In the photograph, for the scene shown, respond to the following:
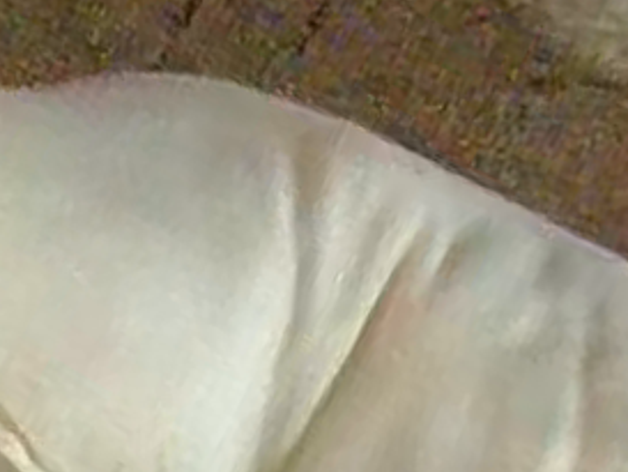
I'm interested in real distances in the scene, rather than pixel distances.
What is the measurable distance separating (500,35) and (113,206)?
67.2 cm

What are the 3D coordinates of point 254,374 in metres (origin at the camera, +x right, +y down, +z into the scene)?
(-0.012, 0.028, 0.278)

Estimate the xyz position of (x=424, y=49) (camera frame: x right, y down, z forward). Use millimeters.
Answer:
(71, -120, 900)

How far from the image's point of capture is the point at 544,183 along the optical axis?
0.857 metres

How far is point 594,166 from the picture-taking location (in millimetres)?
865

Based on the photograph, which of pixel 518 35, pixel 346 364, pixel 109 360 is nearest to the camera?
pixel 109 360

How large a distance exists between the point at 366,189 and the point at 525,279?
0.039 metres

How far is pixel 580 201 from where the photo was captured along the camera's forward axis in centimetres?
85.3

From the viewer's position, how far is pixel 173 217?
0.272 meters

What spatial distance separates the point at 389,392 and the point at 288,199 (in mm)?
46

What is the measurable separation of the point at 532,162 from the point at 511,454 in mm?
597

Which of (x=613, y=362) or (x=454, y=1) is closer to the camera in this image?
(x=613, y=362)

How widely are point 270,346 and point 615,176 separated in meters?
0.613

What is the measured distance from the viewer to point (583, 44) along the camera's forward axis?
0.905 meters

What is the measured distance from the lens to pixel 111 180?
267 mm

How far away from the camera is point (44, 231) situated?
0.840ft

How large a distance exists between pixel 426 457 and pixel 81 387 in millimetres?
70

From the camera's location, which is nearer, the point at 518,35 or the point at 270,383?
the point at 270,383

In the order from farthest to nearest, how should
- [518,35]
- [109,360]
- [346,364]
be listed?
[518,35], [346,364], [109,360]

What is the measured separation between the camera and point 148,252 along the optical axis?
26.5 cm

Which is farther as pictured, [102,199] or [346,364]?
[346,364]

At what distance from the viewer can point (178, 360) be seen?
0.265 m

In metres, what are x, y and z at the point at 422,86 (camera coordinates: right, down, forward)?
(0.068, -0.095, 0.886)
